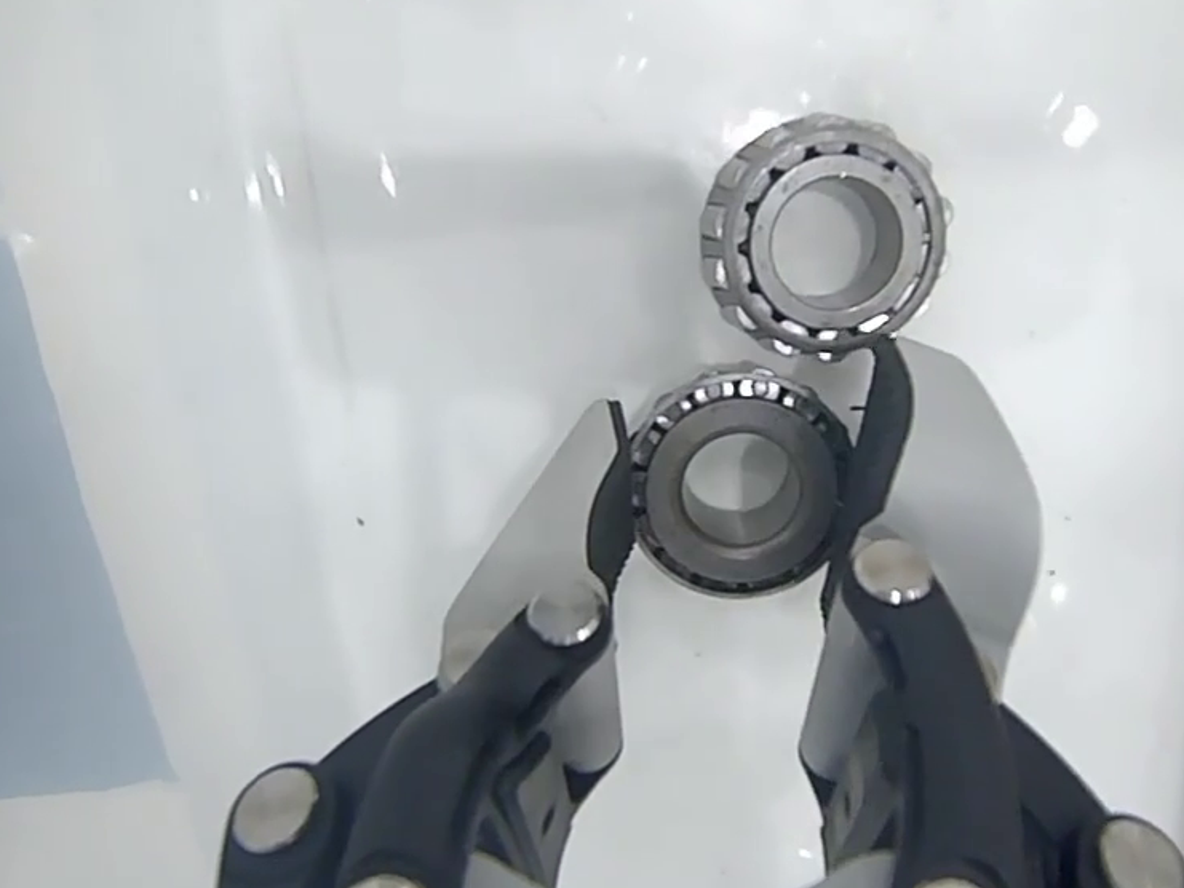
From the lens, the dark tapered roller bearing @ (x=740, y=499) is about 0.128 m away.
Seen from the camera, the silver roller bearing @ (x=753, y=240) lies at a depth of 0.114 m.
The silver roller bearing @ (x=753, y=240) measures 0.037 m across.
